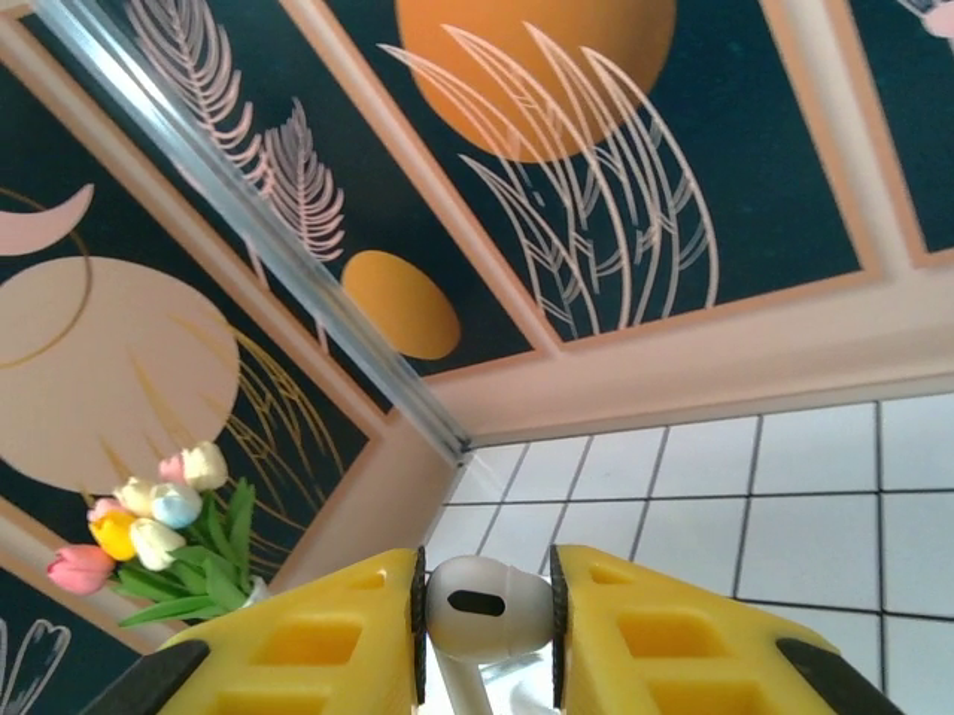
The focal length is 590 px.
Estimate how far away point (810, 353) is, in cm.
56.0
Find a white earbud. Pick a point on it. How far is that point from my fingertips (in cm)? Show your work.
Where the fingertips would meet: pixel (489, 580), depth ≈ 9.3 cm
White earbud: pixel (488, 609), depth ≈ 8.7 cm
Forward = object depth - fingertip depth = 8.7 - 9.3 = -0.6 cm
Right of the fingertips ≈ 0.0 cm
Down from the fingertips ≈ 0.2 cm
Straight-line distance = sqrt(forward^2 + right^2 + down^2) = sqrt((-0.6)^2 + 0.0^2 + 0.2^2) = 0.6 cm
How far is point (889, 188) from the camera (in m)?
0.435
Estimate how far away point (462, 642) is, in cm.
8.7
